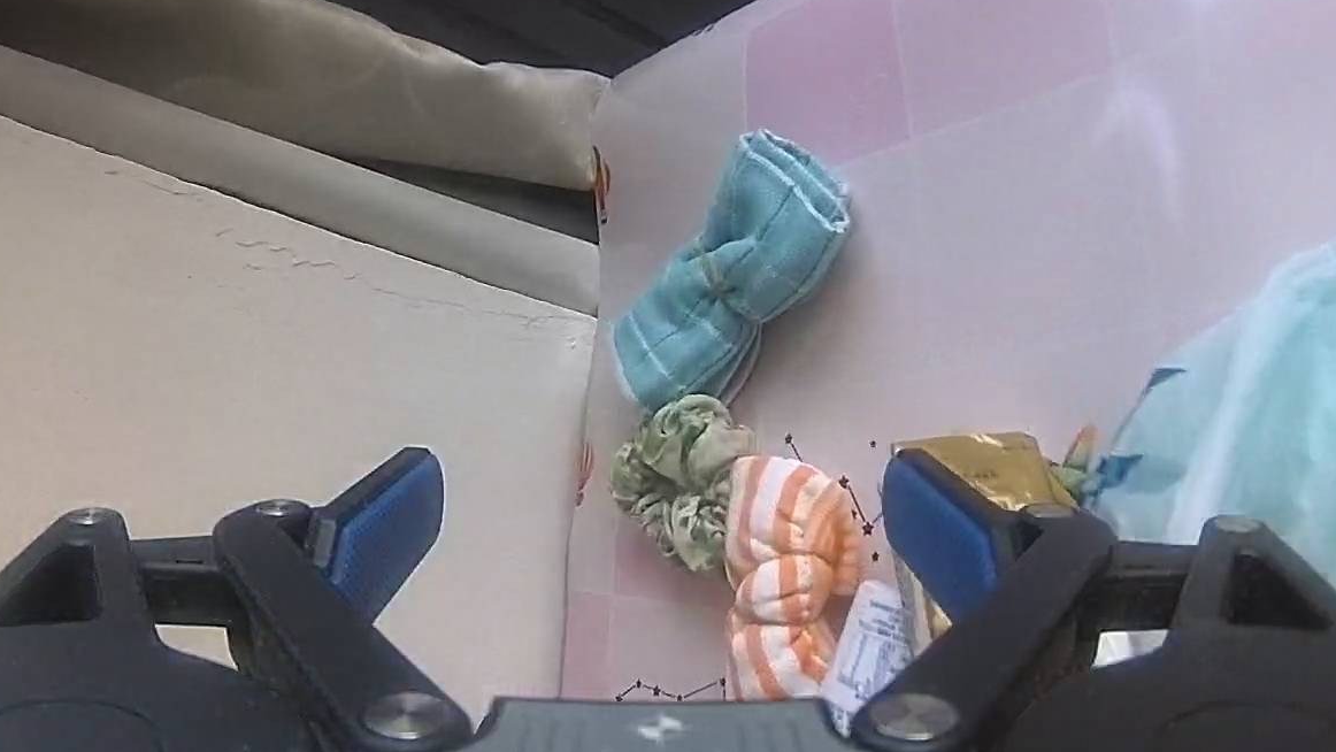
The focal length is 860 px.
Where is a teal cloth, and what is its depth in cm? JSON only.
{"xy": [777, 217], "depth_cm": 36.0}
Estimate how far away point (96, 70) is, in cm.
36.4
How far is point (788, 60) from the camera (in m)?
0.430
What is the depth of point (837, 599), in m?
0.315
